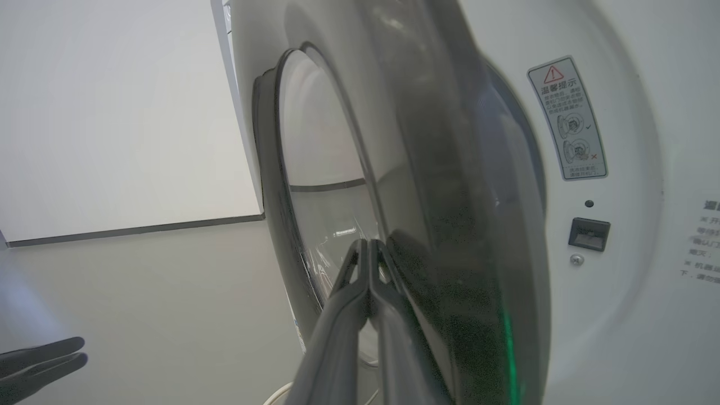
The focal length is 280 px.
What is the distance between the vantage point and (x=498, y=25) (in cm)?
18.3

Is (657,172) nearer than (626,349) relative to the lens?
Yes

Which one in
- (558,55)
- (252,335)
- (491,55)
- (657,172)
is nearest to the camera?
(657,172)

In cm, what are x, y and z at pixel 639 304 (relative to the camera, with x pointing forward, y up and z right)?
(16.5, -6.3, 17.3)

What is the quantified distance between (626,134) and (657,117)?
0.019m

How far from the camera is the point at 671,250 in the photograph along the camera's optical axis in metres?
0.145

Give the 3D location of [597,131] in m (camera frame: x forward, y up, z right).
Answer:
(0.164, 0.045, 0.145)

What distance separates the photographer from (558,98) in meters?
0.173

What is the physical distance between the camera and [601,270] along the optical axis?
0.186 metres

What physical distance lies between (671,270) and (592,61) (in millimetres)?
128

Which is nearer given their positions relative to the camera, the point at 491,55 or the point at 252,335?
the point at 491,55

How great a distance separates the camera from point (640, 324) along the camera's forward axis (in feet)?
0.546

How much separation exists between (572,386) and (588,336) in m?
0.046

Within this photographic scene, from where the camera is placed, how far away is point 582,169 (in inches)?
6.98

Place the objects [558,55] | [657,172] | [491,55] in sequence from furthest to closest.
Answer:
[491,55] → [558,55] → [657,172]

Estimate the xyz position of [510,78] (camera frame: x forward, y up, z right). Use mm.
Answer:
(189, 88, 103)

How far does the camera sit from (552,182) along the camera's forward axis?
0.632ft

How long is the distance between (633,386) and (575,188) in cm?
14.3

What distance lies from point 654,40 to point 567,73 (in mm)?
42

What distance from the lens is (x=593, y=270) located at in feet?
0.621

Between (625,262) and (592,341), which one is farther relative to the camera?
(592,341)

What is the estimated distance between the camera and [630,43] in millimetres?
135

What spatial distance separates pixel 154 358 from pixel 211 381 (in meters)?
0.193
